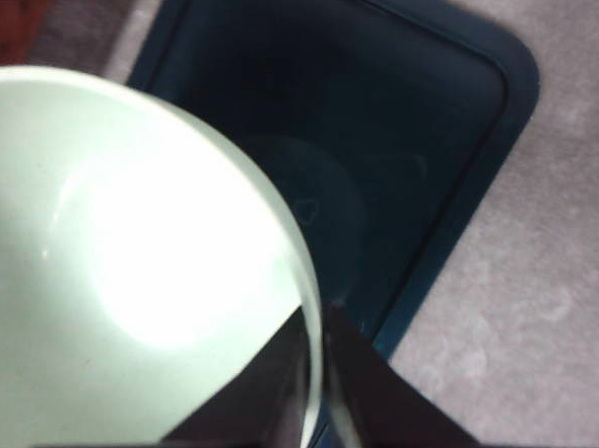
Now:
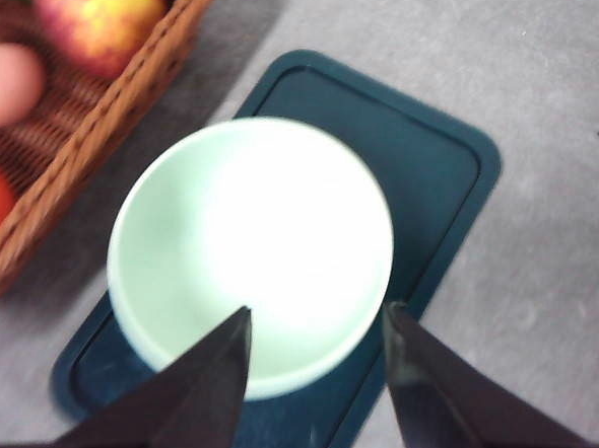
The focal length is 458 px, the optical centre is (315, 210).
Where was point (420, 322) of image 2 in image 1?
[415, 314]
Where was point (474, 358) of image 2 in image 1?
[484, 358]
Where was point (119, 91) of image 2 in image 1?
out of view
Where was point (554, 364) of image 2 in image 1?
[590, 364]
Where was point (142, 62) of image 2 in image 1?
out of view
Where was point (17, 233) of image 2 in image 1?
out of view
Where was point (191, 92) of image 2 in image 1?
[86, 1]
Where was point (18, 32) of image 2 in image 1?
out of view
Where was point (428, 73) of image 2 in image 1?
out of view
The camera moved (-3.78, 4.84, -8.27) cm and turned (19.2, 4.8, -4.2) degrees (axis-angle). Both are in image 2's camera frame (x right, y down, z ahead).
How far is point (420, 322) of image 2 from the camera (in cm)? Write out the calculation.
Same point in image 1: (415, 314)
Lens distortion: small
With the camera's turn undone = (415, 314) rotated by (-19.2, -4.8, 4.2) degrees = (372, 500)
Shift in y = 500 - 322 = 178 px
Pixels from centre = 500 - 210 = 290 px
Depth = (focal length * move down - pixels from centre * move ahead) / shift = (458 * 4.84 - 290 * (-8.27)) / 178 = (2216.72 - (-2398.3)) / 178 = 4615.02 / 178 = 25.9 cm
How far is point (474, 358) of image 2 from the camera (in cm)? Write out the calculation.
Same point in image 1: (484, 358)
Lens distortion: small
With the camera's turn undone = (484, 358) rotated by (-19.2, -4.8, 4.2) degrees = (450, 562)
Shift in y = 562 - 358 = 204 px
Pixels from centre = 562 - 210 = 352 px
Depth = (focal length * move down - pixels from centre * move ahead) / shift = (458 * 4.84 - 352 * (-8.27)) / 204 = (2216.72 - (-2911.04)) / 204 = 5127.76 / 204 = 25.1 cm
